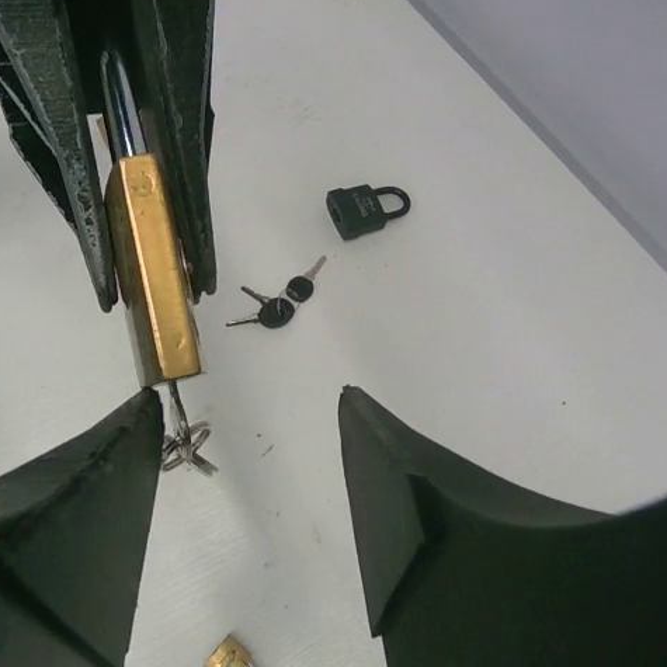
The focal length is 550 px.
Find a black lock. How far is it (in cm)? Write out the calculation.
Pixel: (355, 209)
Opposite edges: (362, 185), (378, 229)
Span in pixels = √((378 - 362)² + (229 - 185)²) = 47 px
Real span ≈ 5.2 cm
Distance = focal length · real span / span in pixels = 550 · 5.2 / 47 = 60.9 cm
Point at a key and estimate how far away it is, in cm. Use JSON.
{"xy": [299, 288], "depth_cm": 56.7}
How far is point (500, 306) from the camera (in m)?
0.564
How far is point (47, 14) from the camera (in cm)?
12.3
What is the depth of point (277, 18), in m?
0.739
